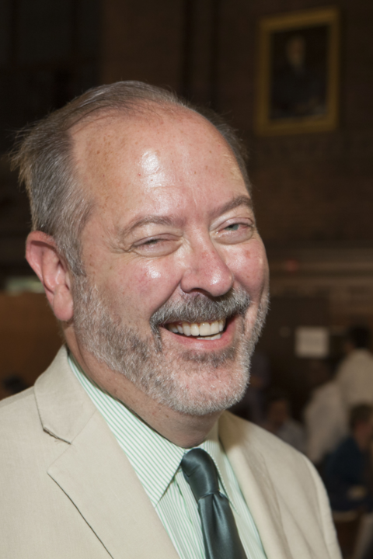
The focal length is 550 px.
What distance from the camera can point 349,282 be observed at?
234 inches

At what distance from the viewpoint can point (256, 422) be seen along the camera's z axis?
5.24m

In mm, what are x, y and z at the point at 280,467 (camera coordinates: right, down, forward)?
(257, 516, 1502)

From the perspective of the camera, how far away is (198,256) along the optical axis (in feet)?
3.64

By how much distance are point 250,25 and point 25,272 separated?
4180 mm

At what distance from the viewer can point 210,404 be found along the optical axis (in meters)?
1.11

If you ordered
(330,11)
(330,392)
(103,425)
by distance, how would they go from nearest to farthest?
(103,425), (330,392), (330,11)

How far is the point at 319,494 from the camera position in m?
1.54

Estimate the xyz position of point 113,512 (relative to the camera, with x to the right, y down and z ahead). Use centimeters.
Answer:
(-14, 44, 104)

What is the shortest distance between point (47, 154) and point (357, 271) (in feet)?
16.9

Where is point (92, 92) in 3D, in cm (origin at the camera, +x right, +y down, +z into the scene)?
(-22, -43, 127)

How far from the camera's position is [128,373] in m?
1.13

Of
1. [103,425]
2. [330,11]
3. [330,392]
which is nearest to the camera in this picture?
[103,425]

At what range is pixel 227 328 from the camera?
1.22 metres

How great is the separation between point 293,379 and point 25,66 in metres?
5.66

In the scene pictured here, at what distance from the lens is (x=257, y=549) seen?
1.26m

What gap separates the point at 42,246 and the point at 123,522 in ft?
2.00

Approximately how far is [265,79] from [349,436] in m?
4.10

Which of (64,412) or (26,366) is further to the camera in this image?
(26,366)

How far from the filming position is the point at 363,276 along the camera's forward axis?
590 centimetres

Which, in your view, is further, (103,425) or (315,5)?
(315,5)

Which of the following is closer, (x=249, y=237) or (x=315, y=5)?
(x=249, y=237)

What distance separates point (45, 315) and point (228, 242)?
4.54 meters
